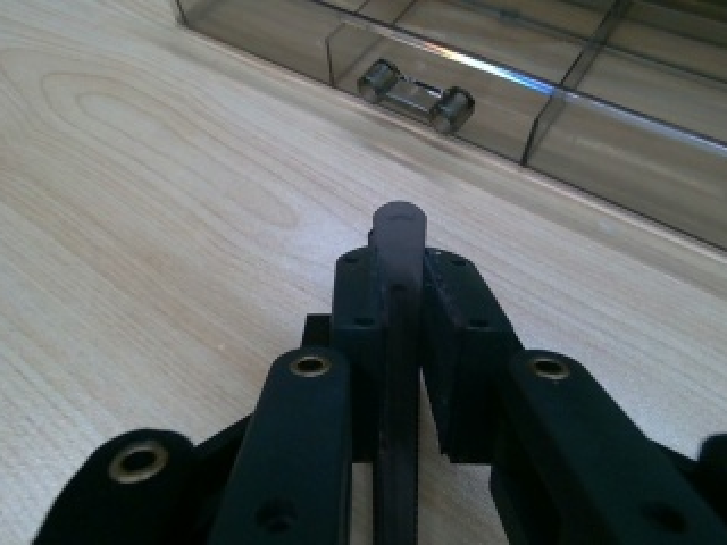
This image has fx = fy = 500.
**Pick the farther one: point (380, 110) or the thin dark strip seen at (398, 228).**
point (380, 110)

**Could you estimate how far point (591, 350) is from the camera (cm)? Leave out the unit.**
11.8

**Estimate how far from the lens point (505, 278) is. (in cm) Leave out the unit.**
12.9

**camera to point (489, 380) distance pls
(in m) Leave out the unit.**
0.075

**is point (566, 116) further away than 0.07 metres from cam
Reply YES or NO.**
YES

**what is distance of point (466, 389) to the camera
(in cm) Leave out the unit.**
7.6

